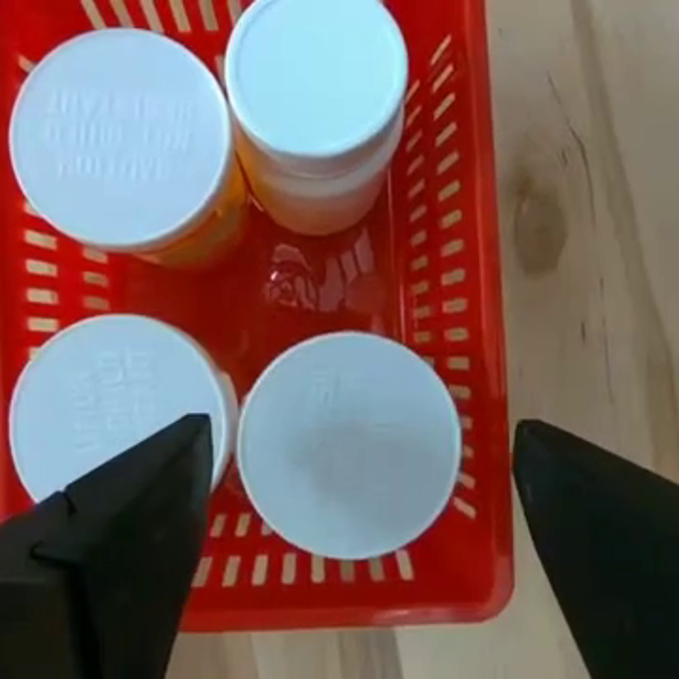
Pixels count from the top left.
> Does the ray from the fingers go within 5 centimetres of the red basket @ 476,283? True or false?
True
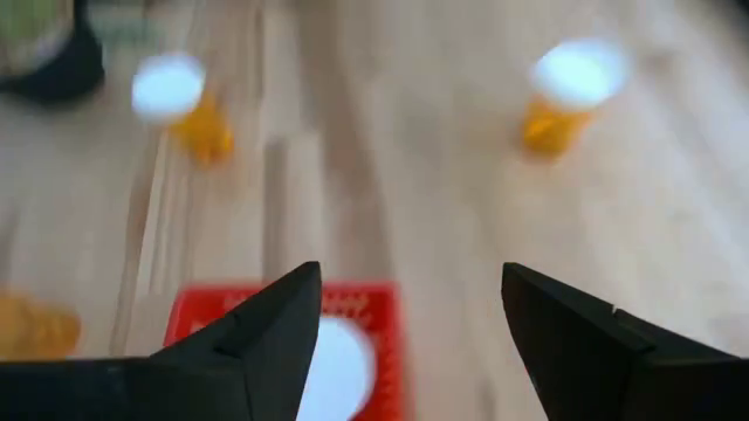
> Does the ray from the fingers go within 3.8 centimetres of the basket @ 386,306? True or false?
False
